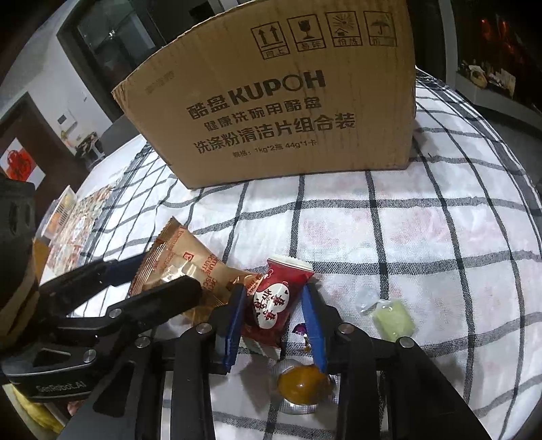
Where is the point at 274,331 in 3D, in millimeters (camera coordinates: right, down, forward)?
(0, 57, 111)

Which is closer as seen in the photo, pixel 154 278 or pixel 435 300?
pixel 435 300

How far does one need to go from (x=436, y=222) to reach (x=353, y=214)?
67 mm

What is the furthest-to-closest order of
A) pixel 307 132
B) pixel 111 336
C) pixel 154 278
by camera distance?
pixel 307 132 > pixel 154 278 > pixel 111 336

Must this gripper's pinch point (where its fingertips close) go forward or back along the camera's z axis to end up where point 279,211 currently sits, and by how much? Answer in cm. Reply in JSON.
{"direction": "forward", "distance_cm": 4.3}

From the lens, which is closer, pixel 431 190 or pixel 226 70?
pixel 226 70

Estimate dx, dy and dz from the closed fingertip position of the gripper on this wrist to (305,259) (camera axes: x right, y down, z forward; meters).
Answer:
(0.020, -0.019, 0.012)

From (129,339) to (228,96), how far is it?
6.13 inches

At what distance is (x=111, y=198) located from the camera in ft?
1.14

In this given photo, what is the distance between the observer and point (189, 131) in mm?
152

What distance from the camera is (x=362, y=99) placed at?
0.11 metres

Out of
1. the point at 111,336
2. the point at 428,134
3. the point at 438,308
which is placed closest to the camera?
the point at 111,336

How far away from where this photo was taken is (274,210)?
17.4cm

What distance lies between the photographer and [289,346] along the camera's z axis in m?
0.11

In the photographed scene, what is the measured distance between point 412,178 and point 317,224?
0.312ft

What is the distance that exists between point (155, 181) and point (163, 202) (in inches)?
3.19

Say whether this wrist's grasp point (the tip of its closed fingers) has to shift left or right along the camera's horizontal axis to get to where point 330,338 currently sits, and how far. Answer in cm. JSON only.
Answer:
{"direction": "right", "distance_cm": 2.1}

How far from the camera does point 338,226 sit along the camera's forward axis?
5.78 inches

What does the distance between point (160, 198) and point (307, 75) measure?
0.774 feet

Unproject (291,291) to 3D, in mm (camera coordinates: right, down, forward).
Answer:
(10, 34, 117)

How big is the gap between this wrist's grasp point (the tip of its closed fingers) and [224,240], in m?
0.07

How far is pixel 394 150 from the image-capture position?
0.14 meters

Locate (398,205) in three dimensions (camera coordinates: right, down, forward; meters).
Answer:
(0.094, -0.021, 0.138)

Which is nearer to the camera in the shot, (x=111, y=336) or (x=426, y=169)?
(x=111, y=336)

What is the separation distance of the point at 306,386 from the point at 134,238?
9.99 inches

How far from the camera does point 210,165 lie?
189mm

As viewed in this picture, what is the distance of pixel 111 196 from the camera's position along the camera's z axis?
360mm
